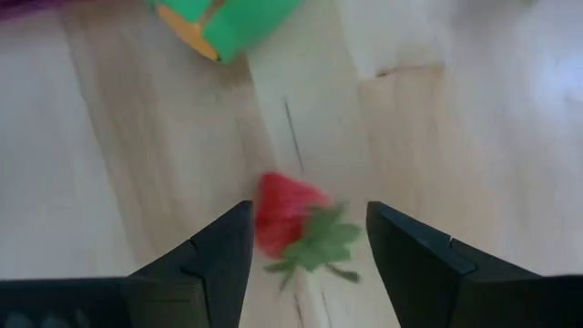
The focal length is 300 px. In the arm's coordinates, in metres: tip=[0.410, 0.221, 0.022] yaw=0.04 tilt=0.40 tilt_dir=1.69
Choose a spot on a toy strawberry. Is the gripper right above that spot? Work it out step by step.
Toy strawberry: at (284, 221)
Spot straight below the gripper: (315, 207)
Error right in the picture: about -0.013 m
Error up in the picture: about -0.006 m
Picture right, in the arm's axes = (cos(yaw), sin(yaw)) = (cos(0.04), sin(0.04)) = (0.999, 0.040)
Picture up, in the arm's axes = (-sin(yaw), cos(yaw)) = (-0.040, 0.999)
Move = error right * picture right + error up * picture up = -0.013 * (0.999, 0.040) + (-0.006) * (-0.040, 0.999) = (-0.013, -0.007) m
New position = tip + move = (0.410, 0.221) + (-0.013, -0.007) = (0.397, 0.214) m
Length of the move = sqrt((-0.013)^2 + (-0.007)^2) = 0.015 m
Lined up (within 0.02 m)? 0.015 < 0.02, so yes
